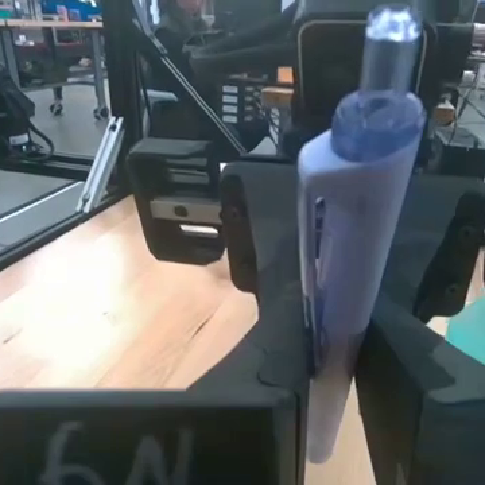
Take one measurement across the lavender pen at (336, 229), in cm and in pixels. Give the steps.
Real span ≈ 1.5 cm
Edges: (297, 218), (391, 245)
Apparent span = sqrt((391 - 297)^2 + (245 - 218)^2) = 98 px
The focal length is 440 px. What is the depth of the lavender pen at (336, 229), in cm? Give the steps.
Depth = focal length * real span / apparent span = 440 * 1.5 / 98 = 6.7 cm
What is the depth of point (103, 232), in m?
0.541
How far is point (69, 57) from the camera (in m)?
4.080
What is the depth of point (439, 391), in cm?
6.1
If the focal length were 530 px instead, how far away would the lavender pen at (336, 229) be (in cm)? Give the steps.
Depth = focal length * real span / apparent span = 530 * 1.5 / 98 = 8.1 cm
